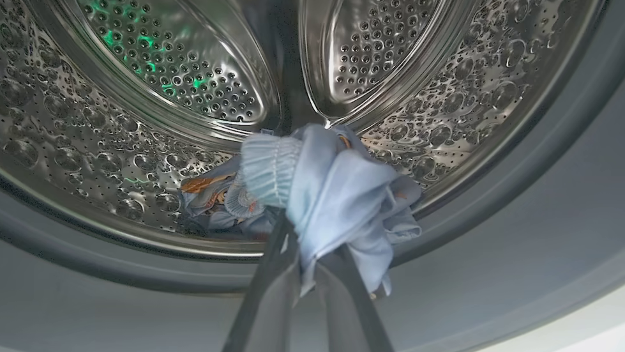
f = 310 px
From the viewpoint of this photo, pixel (237, 75) is 42 centimetres away.
Pixel (201, 75) is more remote from the camera than pixel (74, 80) by 8 centimetres.
Measured point to point, pixel (237, 75) and pixel (463, 25) are 28 centimetres apart.
In camera coordinates, pixel (429, 78) has a depth of 40 centimetres.
Comparing pixel (463, 25) and pixel (293, 92), the more distant object is pixel (293, 92).
Seen from the camera, pixel (538, 64) lies at a depth of 27 centimetres.
Measured point to point, pixel (293, 92) and pixel (74, 80) are 26 centimetres apart.
